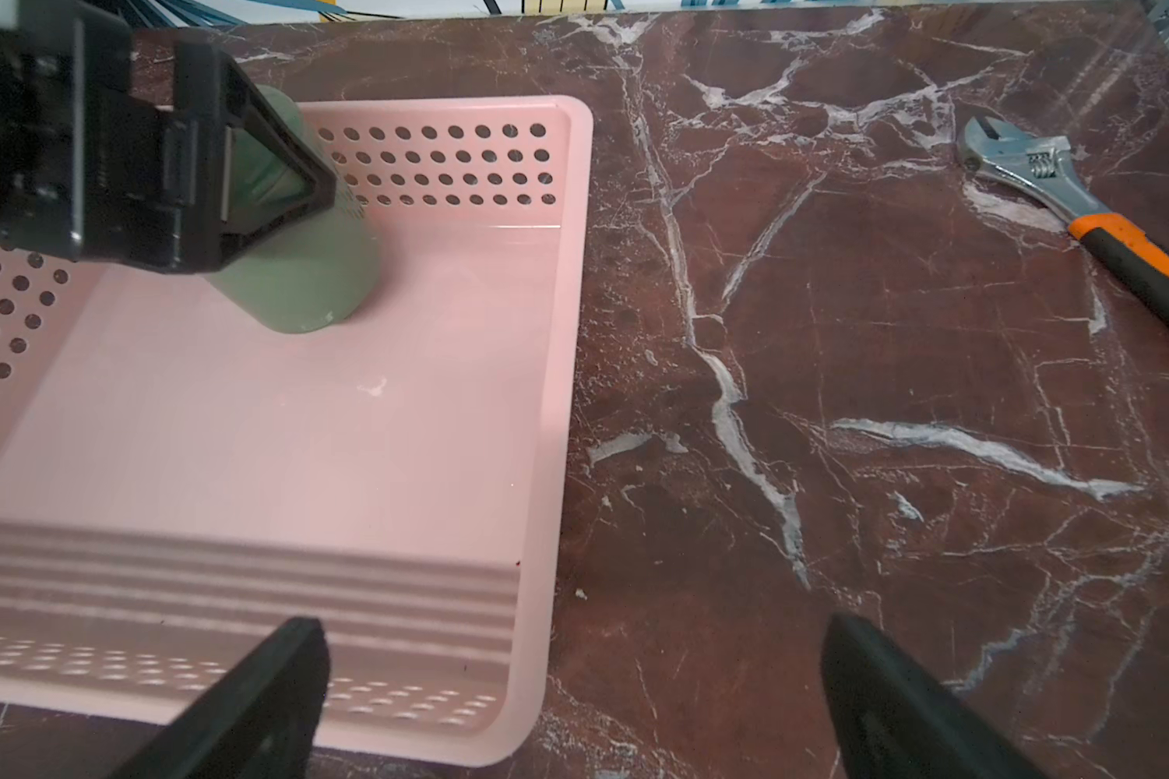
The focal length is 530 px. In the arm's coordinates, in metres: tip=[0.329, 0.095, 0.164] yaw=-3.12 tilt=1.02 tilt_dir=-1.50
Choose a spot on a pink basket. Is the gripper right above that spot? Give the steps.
Pink basket: at (140, 475)
Spot straight below the gripper: (600, 671)
Gap right in the image: about -0.244 m
Gap up in the image: about 0.082 m
Image right, in the arm's axes = (cos(yaw), sin(yaw)) = (cos(-3.12), sin(-3.12)) = (-1.000, -0.022)
Image up, in the arm's axes = (-sin(yaw), cos(yaw)) = (0.022, -1.000)
Move = gap right * image right + gap up * image up = -0.244 * (-1.000, -0.022) + 0.082 * (0.022, -1.000) = (0.246, -0.077) m
Target = tip + move = (0.329, 0.095) + (0.246, -0.077) = (0.575, 0.018) m
Length of the move = sqrt(0.246^2 + (-0.077)^2) = 0.258 m
Lined up (within 0.02 m)? 0.258 >= 0.02, so no
